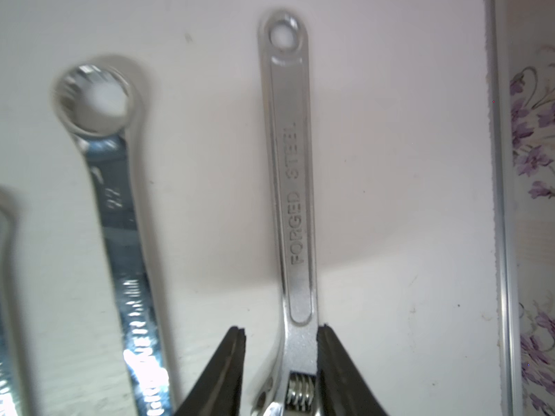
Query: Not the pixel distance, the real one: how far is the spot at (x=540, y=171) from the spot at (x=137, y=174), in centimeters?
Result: Roughly 32cm
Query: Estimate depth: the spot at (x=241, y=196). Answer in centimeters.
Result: Roughly 13cm
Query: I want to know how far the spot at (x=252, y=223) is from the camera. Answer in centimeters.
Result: Roughly 13cm
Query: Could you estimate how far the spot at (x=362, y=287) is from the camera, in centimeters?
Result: Roughly 15cm
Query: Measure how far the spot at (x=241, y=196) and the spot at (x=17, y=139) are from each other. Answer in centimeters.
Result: Roughly 10cm
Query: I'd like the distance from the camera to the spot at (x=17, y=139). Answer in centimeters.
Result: Roughly 10cm
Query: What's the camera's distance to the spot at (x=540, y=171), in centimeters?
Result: Roughly 21cm
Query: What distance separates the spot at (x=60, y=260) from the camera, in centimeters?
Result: Roughly 11cm
